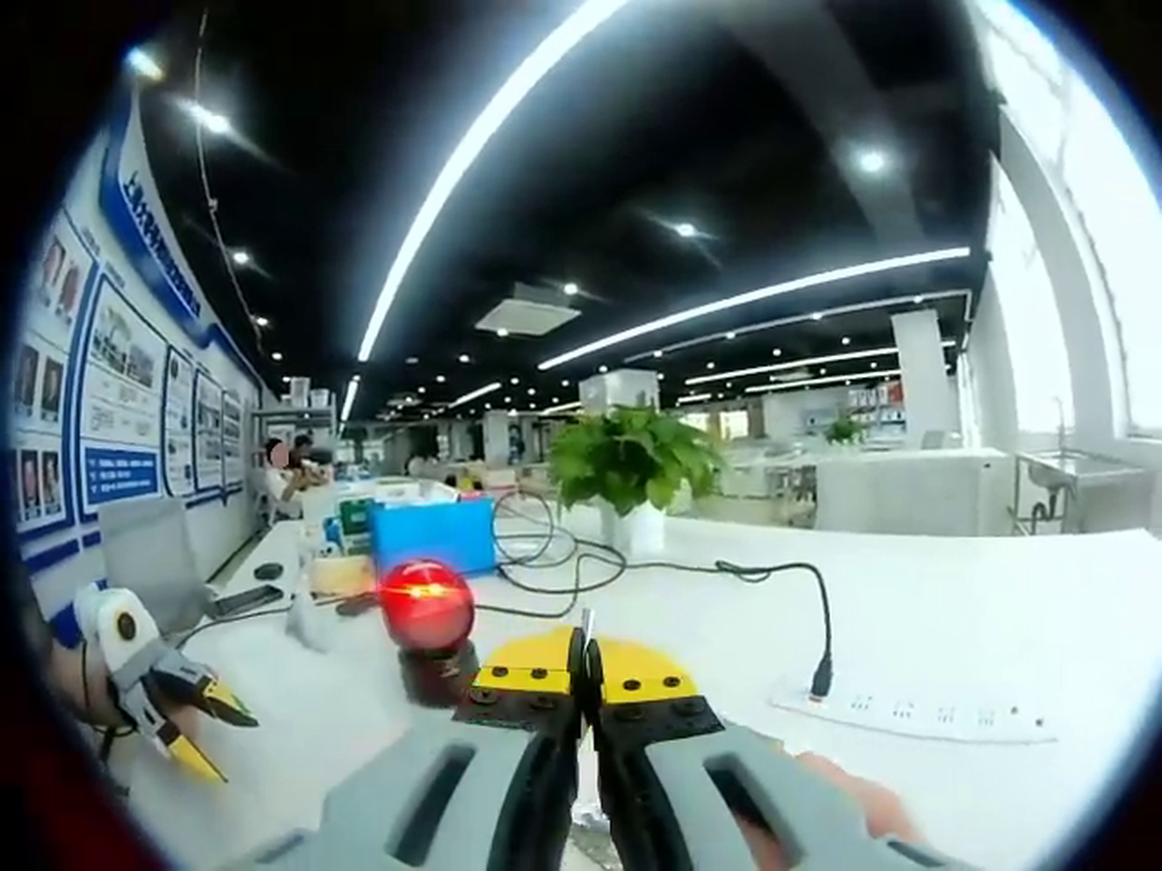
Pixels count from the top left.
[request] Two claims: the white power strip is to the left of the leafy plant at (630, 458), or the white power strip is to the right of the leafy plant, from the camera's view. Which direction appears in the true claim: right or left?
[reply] right
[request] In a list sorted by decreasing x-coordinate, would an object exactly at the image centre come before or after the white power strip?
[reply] after
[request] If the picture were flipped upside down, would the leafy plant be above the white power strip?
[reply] no
